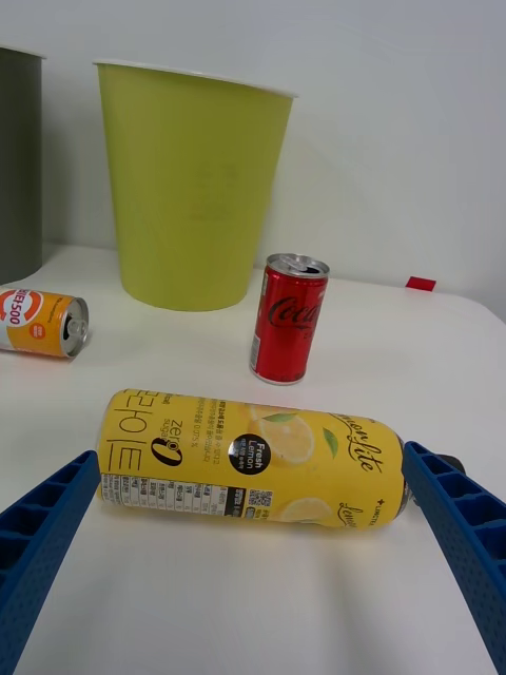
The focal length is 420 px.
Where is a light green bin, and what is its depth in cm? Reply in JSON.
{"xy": [192, 181], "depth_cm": 38.6}
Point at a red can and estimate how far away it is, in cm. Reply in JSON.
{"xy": [290, 301], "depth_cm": 32.2}
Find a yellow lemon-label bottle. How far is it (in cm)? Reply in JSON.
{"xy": [141, 448], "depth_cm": 20.7}
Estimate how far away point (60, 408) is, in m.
0.301
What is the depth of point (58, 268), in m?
0.518
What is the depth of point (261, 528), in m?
0.238
